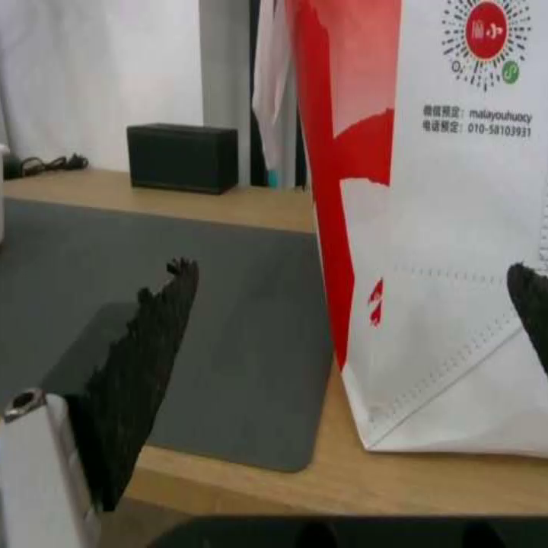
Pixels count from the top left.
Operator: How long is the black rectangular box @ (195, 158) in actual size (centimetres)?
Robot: Somewhere around 22.5 centimetres.
